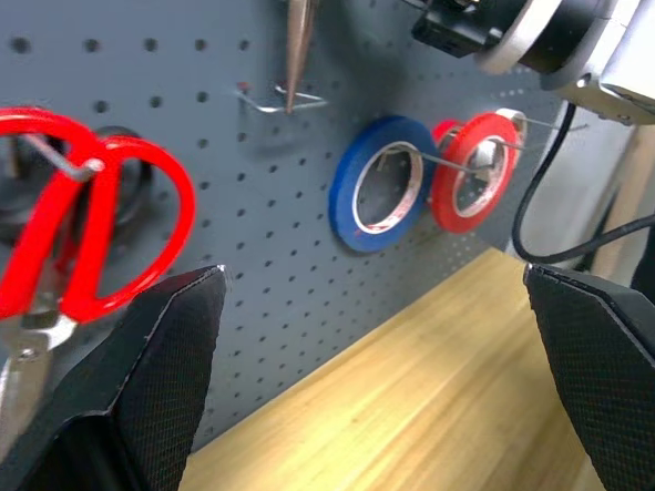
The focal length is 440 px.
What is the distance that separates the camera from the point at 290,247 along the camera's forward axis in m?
0.335

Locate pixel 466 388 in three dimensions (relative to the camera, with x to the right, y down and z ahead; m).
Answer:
(0.138, 0.143, 0.430)

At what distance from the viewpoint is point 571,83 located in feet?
0.602

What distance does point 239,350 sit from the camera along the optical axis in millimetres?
357

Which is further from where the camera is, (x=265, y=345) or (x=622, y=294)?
(x=265, y=345)

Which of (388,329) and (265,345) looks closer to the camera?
(265,345)

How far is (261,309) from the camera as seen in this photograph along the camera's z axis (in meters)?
0.350

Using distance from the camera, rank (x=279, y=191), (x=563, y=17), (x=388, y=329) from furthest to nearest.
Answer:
(x=388, y=329) > (x=279, y=191) > (x=563, y=17)

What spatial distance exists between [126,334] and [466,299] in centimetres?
52.6

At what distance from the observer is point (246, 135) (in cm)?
25.5

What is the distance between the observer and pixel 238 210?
27.8 centimetres

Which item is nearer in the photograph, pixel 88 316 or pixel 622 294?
pixel 622 294

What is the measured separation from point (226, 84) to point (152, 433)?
0.203 metres

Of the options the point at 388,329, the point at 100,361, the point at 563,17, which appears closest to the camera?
the point at 100,361

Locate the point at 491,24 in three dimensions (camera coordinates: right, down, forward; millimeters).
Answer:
(69, -93, 179)

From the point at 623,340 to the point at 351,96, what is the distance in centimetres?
25.9

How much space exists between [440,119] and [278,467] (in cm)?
32.7

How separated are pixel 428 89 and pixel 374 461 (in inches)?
12.34

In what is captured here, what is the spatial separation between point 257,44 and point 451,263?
42.5 cm

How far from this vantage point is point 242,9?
0.711 feet

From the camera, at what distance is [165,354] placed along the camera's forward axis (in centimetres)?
7.1

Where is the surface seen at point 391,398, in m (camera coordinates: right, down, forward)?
(0.060, 0.145, 0.409)

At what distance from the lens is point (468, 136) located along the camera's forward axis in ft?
1.204
